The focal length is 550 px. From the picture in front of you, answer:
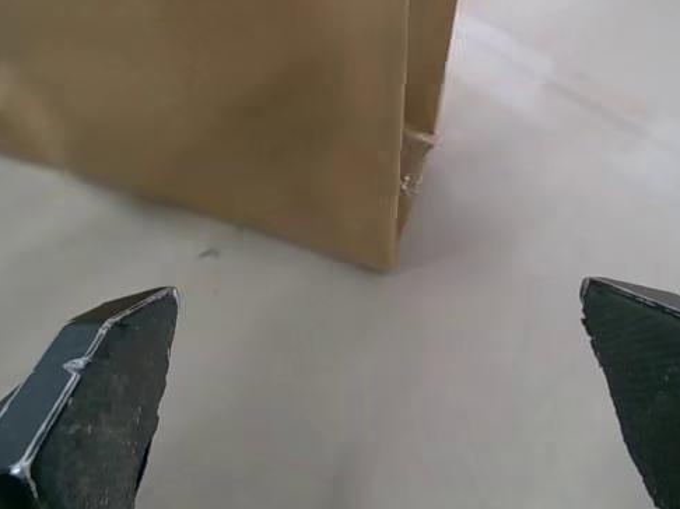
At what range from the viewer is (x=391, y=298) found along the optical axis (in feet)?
0.633

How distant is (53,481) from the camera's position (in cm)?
5.9

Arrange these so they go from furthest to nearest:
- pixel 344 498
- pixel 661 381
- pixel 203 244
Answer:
pixel 203 244
pixel 344 498
pixel 661 381

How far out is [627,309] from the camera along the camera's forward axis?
8.9cm

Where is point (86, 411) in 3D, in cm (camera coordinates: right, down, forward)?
(-3.1, 1.9, 6.6)

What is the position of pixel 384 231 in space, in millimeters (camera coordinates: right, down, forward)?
(15, -8, 183)

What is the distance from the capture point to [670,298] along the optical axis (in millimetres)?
83

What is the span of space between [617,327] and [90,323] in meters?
0.082

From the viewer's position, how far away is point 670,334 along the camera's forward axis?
0.077 m

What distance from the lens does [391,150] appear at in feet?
0.523

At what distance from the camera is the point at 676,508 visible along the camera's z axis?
0.252 ft

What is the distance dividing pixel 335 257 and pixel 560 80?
0.170 meters

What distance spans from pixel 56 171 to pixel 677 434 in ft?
0.752

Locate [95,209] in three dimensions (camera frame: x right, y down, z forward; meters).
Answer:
(-0.096, -0.018, 0.213)

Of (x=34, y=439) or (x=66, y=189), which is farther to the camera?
(x=66, y=189)

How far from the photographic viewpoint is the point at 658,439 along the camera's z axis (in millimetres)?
81

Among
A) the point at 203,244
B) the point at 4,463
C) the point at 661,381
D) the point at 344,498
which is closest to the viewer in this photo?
the point at 4,463

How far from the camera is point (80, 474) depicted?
0.209 ft

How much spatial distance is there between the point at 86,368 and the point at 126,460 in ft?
0.057

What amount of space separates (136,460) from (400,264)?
0.136 m

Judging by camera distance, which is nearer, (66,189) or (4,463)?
(4,463)

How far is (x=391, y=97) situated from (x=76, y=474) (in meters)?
0.116

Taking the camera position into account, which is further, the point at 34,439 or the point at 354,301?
the point at 354,301
